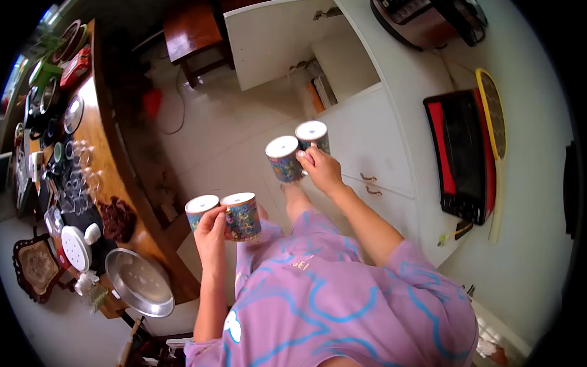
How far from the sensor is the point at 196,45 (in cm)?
63.1

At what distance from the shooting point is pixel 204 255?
31.7cm

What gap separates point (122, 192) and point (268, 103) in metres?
0.988

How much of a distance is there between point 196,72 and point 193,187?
72.2 centimetres

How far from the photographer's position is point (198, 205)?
426 mm

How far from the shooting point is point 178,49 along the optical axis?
0.596 meters

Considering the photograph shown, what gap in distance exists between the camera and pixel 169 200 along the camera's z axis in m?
0.846

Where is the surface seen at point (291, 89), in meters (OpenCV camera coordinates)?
(-0.006, -0.619, 1.172)

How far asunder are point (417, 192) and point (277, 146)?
1.413 feet

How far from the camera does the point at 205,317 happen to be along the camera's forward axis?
11.23 inches

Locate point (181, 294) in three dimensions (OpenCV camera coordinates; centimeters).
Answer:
(-38.6, 38.3, 50.5)

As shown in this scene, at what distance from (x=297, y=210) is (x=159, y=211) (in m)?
0.616

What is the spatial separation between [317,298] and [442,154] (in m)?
0.514

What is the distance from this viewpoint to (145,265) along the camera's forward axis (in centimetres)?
43.8

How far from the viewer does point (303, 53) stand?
0.819 metres

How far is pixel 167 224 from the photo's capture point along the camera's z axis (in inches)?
28.55

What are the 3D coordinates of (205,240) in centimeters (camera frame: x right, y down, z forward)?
(-16.5, 10.7, 32.7)
